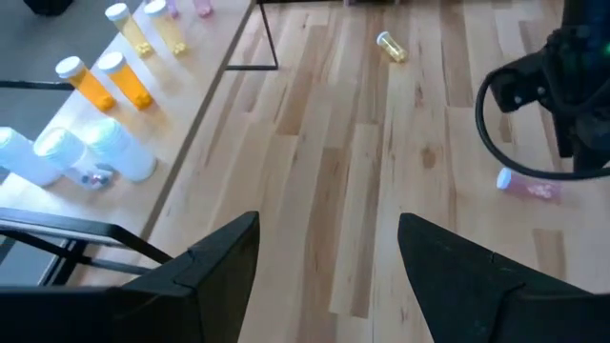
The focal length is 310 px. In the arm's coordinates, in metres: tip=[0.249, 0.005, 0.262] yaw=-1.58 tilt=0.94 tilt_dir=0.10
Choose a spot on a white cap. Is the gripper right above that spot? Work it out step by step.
White cap: at (71, 66)
Where the gripper would land: (357, 329)
Error right in the image ≈ -0.272 m
Error up in the image ≈ 0.229 m
Image right, in the arm's axes = (cos(yaw), sin(yaw)) = (cos(-1.58), sin(-1.58)) = (-0.009, -1.000)
Image up, in the arm's axes = (-sin(yaw), cos(yaw)) = (1.000, -0.009)
Move = error right × image right + error up × image up = -0.272 × (-0.009, -1.000) + 0.229 × (1.000, -0.009) = (0.231, 0.270) m
Target = tip + move = (0.249, 0.005) + (0.231, 0.270) = (0.480, 0.275) m
Length of the move = √(0.231² + 0.270²) = 0.355 m
Lined up (within 0.02 m)? 0.355 ≥ 0.02, so no
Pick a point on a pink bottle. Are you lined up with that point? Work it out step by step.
Pink bottle: at (526, 187)
Where the gripper would land: (357, 329)
Error right in the image ≈ 0.232 m
Error up in the image ≈ 0.158 m
Image right, in the arm's axes = (cos(yaw), sin(yaw)) = (cos(-1.58), sin(-1.58)) = (-0.009, -1.000)
Image up, in the arm's axes = (-sin(yaw), cos(yaw)) = (1.000, -0.009)
Move = error right × image right + error up × image up = 0.232 × (-0.009, -1.000) + 0.158 × (1.000, -0.009) = (0.156, -0.233) m
Target = tip + move = (0.249, 0.005) + (0.156, -0.233) = (0.405, -0.228) m
Length of the move = √(0.156² + (-0.233)²) = 0.280 m
Lined up (within 0.02 m)? 0.280 ≥ 0.02, so no
